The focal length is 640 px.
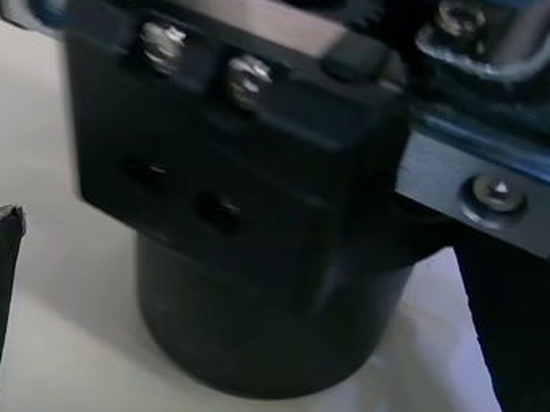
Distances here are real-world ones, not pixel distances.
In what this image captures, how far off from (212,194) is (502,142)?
0.096 ft

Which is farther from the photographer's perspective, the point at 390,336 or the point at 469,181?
the point at 390,336

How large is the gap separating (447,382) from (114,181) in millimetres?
71

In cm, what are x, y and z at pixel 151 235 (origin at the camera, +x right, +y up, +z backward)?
(-1.5, -0.3, -7.6)

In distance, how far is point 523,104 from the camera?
6.5 cm

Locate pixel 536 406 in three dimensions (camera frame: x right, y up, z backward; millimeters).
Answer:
(31, -24, -83)

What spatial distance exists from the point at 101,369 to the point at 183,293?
0.028 m

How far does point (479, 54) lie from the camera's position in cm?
6.7

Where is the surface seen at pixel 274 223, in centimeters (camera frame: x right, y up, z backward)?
(0.0, -0.2, -6.6)

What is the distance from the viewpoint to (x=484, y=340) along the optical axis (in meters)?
0.096

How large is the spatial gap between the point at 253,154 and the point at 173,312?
42mm

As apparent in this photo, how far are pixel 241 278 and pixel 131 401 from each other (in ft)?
0.147

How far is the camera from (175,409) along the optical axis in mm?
105

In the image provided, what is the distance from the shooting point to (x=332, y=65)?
0.202 feet

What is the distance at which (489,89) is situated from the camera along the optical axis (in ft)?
0.216

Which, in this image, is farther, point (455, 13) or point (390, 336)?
point (390, 336)

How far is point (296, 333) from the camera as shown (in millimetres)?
92

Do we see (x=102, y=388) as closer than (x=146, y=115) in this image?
No

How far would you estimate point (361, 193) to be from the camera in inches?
2.52

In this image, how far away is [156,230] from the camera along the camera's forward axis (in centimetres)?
7.5

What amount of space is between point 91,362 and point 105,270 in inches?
0.74
